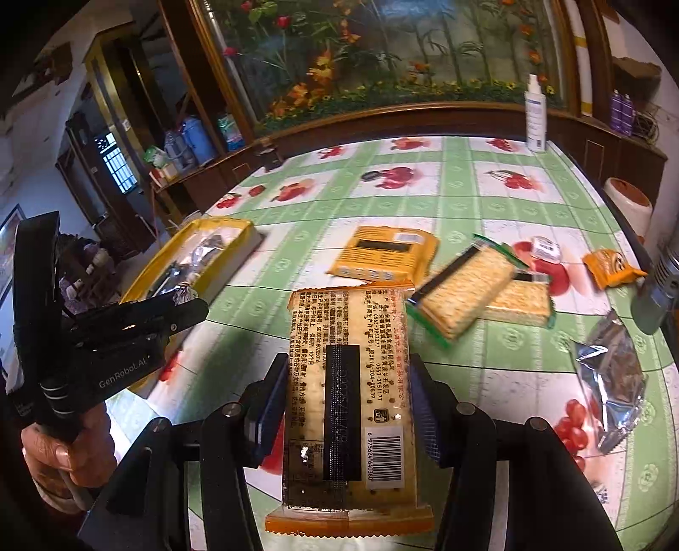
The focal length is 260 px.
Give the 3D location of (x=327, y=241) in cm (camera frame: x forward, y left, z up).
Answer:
(33.1, 2.5, 6.5)

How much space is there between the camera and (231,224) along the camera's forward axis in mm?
393

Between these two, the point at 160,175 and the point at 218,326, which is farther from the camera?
the point at 160,175

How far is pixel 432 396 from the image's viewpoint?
0.279 ft

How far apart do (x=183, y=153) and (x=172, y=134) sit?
0.652ft

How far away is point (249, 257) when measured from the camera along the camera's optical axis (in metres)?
0.36

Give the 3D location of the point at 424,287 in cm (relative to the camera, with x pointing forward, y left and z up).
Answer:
(19.1, -5.9, 0.3)

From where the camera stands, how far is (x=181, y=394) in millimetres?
226

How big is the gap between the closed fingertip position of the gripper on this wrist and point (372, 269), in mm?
131

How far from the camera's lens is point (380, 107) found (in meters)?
1.04

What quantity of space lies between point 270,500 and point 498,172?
0.52 metres

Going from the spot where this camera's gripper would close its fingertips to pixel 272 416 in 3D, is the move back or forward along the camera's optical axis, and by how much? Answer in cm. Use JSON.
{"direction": "back", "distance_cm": 4.7}

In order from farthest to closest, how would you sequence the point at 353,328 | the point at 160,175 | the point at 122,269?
1. the point at 122,269
2. the point at 160,175
3. the point at 353,328

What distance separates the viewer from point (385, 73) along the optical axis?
0.93m

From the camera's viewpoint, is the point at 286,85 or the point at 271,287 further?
the point at 286,85

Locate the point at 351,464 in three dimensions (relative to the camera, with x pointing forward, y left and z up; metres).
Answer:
(0.085, -0.002, -0.067)

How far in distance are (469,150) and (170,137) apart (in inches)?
74.28

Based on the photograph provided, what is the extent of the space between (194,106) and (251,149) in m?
0.66

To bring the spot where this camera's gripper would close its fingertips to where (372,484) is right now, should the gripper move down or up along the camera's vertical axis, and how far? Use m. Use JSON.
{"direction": "down", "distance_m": 0.037}

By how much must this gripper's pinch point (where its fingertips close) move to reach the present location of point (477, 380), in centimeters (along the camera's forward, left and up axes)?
(3.7, -9.4, -2.9)

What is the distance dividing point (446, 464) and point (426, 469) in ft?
0.32

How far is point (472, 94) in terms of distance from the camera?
2.788 ft

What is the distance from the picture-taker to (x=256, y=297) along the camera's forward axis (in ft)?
0.97

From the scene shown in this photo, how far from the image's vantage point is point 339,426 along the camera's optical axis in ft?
0.31

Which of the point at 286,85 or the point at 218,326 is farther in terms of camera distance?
the point at 286,85

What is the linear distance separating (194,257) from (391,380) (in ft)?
1.15

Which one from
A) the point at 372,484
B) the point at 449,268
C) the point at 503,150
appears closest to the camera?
the point at 372,484
